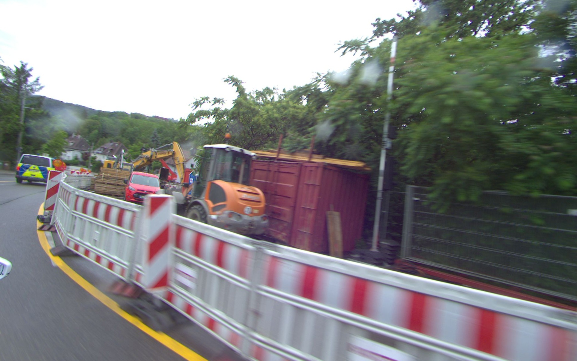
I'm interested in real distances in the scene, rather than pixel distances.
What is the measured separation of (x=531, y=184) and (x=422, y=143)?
2192 mm

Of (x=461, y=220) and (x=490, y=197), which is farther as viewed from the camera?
(x=461, y=220)

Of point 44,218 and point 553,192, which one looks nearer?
point 553,192

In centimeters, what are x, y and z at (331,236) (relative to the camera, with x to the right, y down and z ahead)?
(110, 121, 773)

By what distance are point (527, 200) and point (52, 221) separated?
1113 cm

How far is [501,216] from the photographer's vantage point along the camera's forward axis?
671 cm

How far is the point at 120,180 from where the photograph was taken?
68.2 feet

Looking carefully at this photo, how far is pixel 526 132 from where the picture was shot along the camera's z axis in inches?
236

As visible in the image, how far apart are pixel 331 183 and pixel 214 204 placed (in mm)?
3078

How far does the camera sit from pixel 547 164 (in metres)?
6.08

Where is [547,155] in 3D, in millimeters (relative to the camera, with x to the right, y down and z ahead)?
(5180, -646, 5950)

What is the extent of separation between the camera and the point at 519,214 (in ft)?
21.2

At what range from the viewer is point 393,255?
783 centimetres

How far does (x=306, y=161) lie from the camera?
8707mm

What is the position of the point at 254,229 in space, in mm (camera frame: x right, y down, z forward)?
(-904, 1021, 7689)

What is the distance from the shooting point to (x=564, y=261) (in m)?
5.91

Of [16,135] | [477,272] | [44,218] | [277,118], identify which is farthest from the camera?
[16,135]

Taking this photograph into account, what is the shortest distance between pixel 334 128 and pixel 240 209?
335cm

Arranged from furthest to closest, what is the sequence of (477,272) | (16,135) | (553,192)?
(16,135), (477,272), (553,192)

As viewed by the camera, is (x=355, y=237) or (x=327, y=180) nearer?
(x=327, y=180)

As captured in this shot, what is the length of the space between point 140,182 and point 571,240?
61.6 ft

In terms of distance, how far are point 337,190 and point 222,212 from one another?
3108 mm

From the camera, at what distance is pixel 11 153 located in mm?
39487
